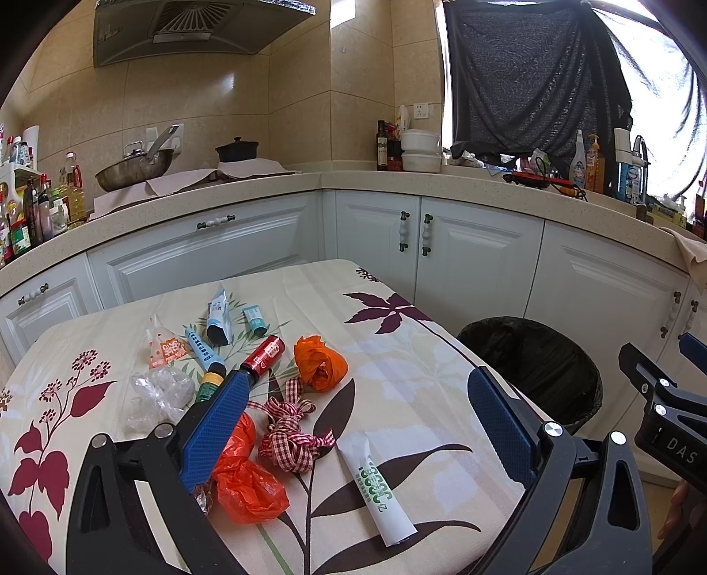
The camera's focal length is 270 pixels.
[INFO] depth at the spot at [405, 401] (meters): 0.225
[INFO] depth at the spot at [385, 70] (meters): 1.006
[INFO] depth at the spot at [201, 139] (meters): 0.953
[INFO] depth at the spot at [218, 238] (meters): 0.702
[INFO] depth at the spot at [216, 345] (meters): 0.298
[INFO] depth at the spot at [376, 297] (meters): 0.404
